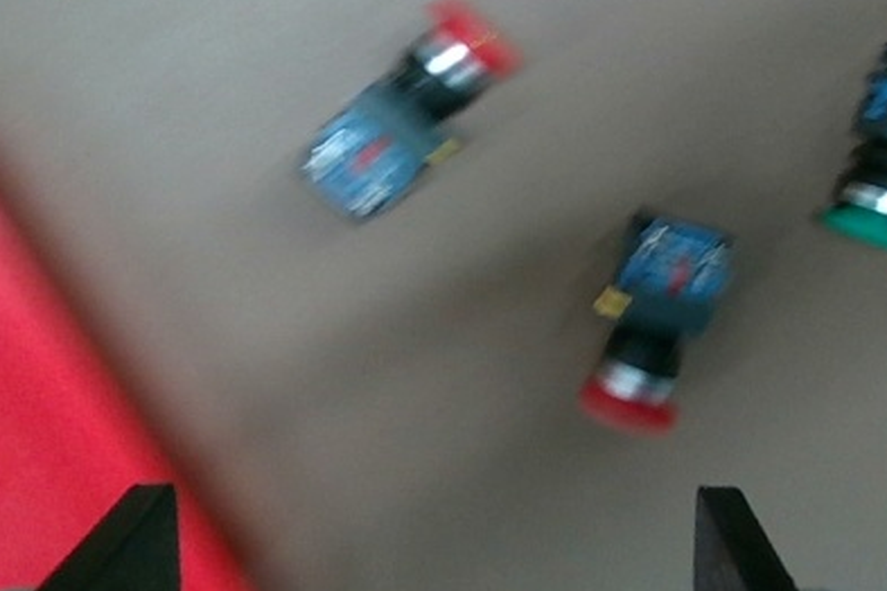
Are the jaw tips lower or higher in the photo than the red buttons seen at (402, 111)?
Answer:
lower
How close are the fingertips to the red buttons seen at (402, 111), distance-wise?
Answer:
162 mm
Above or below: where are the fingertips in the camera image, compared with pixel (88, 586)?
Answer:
above
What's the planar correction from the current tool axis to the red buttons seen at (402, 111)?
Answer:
21 mm left, 72 mm up
